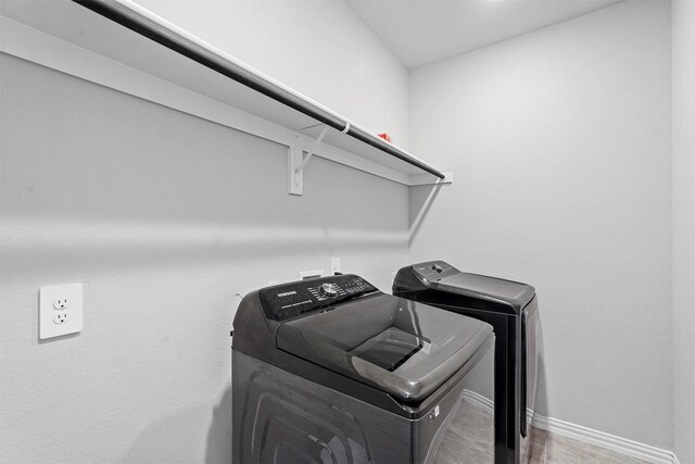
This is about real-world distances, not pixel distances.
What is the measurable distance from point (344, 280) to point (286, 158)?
59 centimetres

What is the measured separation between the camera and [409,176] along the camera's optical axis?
2.38 metres

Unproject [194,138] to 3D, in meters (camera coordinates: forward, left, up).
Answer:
(1.01, 0.51, 0.31)

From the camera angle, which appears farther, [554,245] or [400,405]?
[554,245]

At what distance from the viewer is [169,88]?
0.91m

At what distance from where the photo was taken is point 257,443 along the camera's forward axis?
0.89 metres

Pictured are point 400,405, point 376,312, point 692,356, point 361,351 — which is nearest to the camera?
point 400,405

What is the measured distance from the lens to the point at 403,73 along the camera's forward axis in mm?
2441

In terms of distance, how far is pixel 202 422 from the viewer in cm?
100

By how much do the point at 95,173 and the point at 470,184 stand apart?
212 cm

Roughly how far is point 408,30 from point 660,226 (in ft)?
6.18

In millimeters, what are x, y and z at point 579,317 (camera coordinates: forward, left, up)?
(1852, -1422, -526)

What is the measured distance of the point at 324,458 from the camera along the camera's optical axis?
0.72 meters

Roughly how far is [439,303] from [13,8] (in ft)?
5.39

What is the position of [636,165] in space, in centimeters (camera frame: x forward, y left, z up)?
(171, -164, 38)

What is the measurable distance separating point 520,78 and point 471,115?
1.19 feet

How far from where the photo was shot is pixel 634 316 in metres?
1.71

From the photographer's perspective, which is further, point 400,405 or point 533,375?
point 533,375

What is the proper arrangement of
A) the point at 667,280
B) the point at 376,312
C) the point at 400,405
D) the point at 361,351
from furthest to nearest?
1. the point at 667,280
2. the point at 376,312
3. the point at 361,351
4. the point at 400,405

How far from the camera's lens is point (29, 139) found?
2.25 feet

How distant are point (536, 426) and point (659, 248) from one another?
50.9 inches

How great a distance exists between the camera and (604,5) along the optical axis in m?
1.78

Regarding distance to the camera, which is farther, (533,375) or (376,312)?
(533,375)
